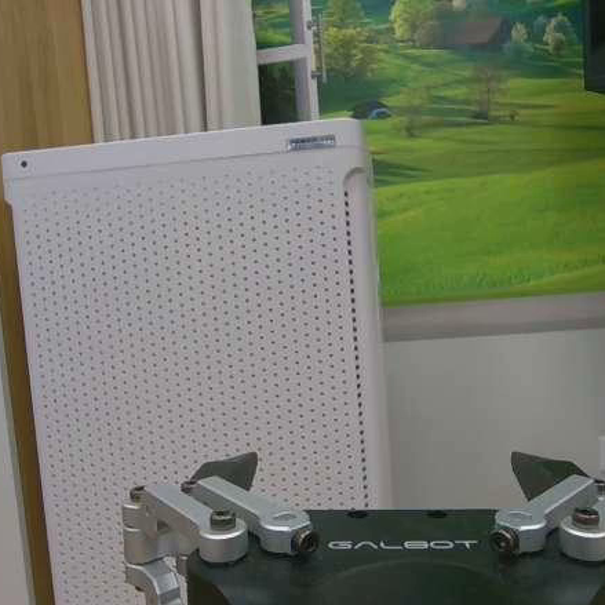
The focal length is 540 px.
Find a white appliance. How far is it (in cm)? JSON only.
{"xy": [192, 374], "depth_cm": 83.1}
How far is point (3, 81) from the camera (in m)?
0.928
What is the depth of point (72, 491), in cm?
87.0
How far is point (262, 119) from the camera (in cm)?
128.9
